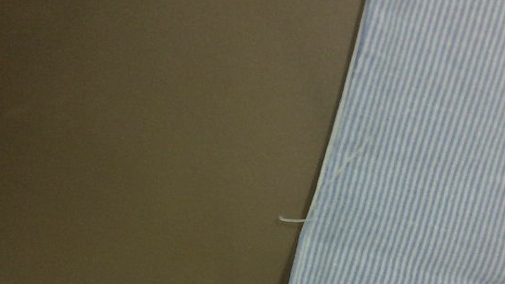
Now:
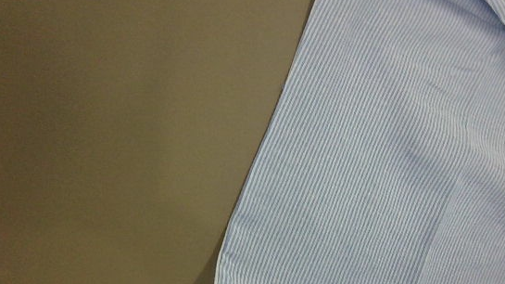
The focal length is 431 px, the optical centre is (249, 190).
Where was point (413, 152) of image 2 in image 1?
out of view
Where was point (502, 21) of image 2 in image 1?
out of view
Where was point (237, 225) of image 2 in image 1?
[376, 11]
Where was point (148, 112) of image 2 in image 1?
out of view
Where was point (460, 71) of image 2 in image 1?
out of view
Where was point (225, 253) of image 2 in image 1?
[362, 60]
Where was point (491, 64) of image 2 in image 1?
out of view
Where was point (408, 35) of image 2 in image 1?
out of view
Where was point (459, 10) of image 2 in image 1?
out of view
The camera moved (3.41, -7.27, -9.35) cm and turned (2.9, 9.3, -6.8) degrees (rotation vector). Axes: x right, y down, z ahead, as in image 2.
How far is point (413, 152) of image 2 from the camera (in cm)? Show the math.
Match in image 1: out of view, so can't triangulate
Estimated depth ≈ 28.6 cm
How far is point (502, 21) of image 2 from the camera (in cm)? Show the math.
Match in image 1: out of view, so can't triangulate
Estimated depth ≈ 30.1 cm
